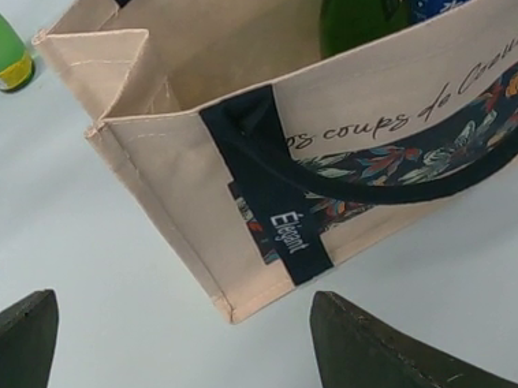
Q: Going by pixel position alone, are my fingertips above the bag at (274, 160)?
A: no
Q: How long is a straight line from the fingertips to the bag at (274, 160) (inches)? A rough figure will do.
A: 6 in
